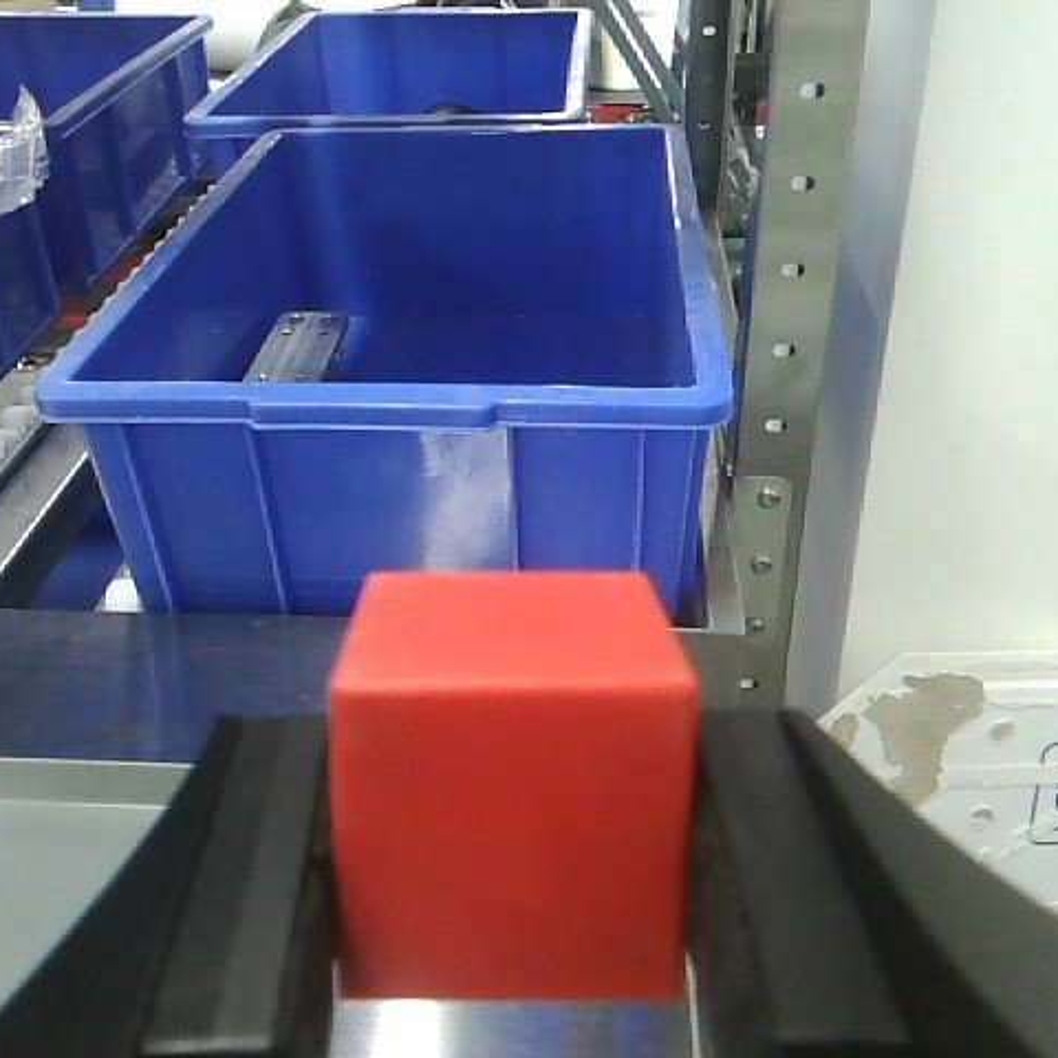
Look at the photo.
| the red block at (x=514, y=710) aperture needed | 3.2 cm |
